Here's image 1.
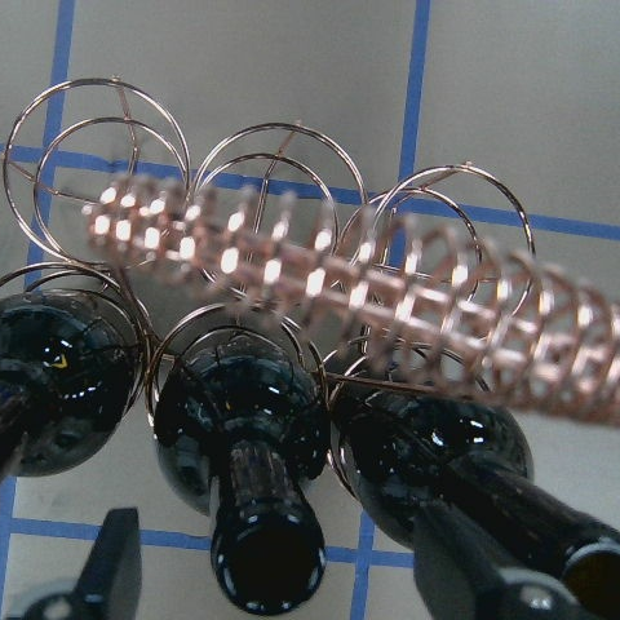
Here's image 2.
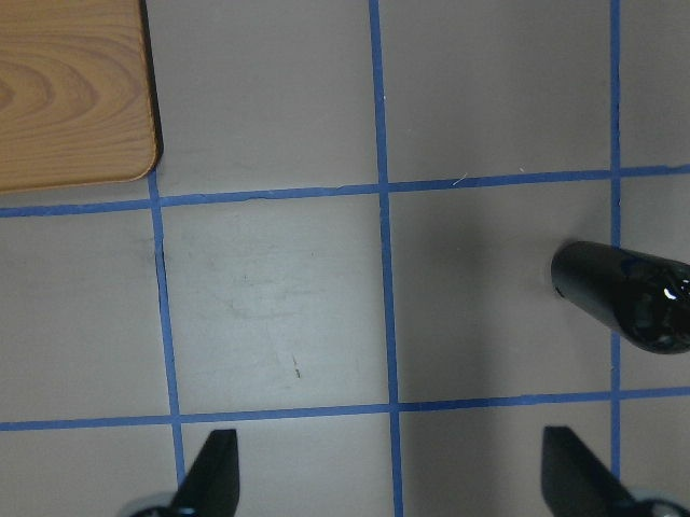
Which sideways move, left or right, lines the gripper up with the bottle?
right

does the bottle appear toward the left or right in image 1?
left

